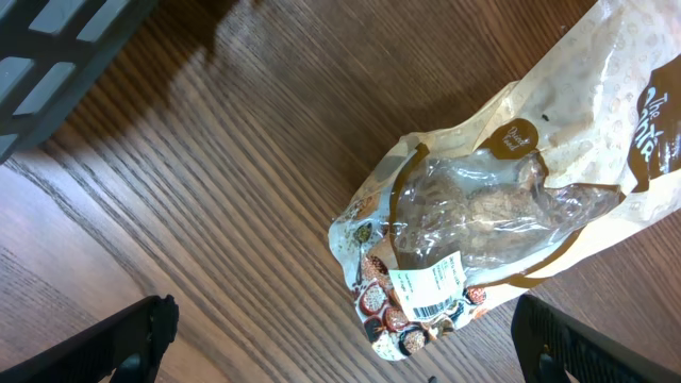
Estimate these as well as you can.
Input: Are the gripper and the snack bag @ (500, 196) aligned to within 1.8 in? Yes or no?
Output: no
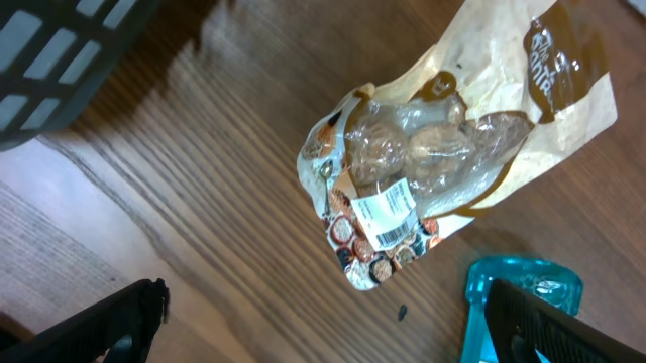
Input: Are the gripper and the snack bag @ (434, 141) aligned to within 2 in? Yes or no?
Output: no
